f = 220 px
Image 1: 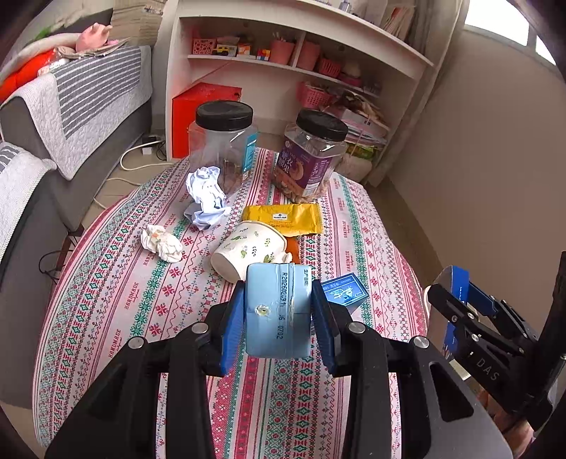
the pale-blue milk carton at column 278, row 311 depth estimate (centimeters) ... 10.6
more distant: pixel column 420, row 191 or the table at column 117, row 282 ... pixel column 420, row 191
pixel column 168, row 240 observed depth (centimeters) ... 26.9
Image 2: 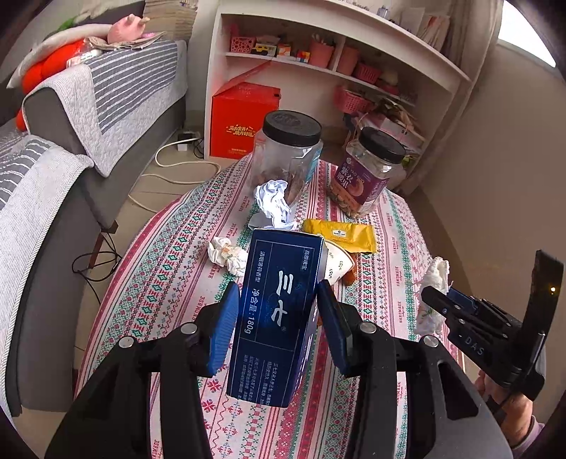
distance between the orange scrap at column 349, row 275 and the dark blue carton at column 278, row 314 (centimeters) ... 24.1
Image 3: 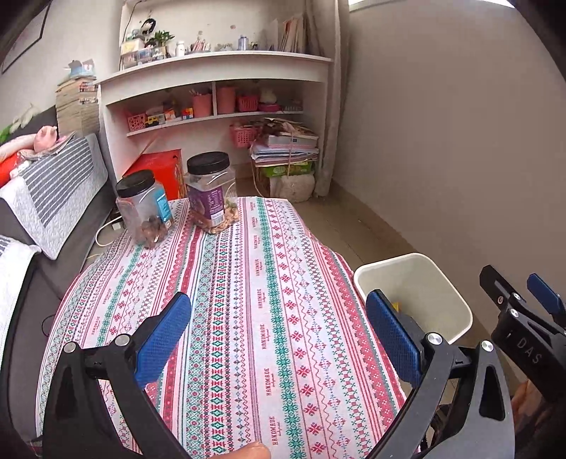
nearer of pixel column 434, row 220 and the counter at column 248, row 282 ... counter at column 248, row 282
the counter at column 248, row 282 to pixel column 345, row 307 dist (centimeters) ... 17.5
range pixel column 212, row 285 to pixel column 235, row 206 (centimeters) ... 21.1
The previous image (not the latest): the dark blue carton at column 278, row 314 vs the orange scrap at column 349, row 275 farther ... orange scrap
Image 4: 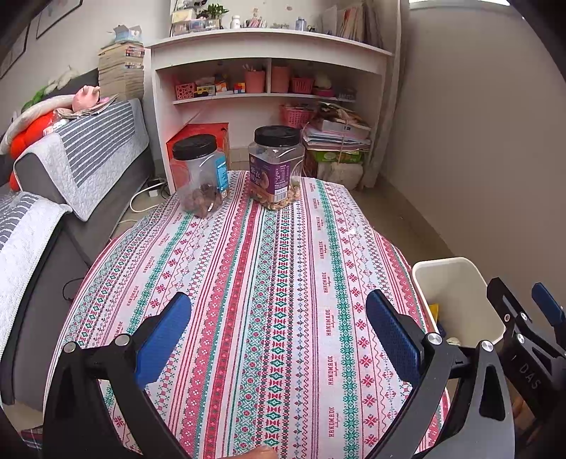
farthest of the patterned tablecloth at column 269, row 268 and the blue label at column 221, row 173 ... blue label
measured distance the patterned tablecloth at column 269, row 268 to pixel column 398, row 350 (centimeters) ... 29.7
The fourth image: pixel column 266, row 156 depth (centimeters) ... 40.6
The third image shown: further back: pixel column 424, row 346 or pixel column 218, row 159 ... pixel column 218, row 159
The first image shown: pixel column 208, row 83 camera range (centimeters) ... 87.1
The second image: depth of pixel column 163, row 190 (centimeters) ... 72.8
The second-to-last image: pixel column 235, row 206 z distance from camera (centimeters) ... 50.9
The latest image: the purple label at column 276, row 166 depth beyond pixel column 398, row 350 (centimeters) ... 33.7
